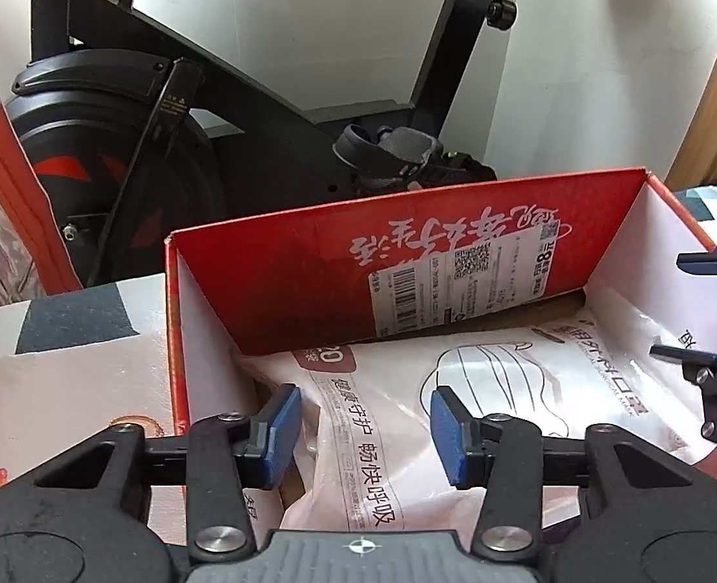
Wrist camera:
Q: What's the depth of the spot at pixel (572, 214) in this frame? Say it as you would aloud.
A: twenty-nine centimetres
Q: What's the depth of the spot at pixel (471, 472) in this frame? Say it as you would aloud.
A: ten centimetres
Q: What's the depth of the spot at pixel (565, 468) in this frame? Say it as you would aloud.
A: nine centimetres
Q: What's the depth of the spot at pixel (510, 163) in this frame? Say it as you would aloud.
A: one hundred nine centimetres
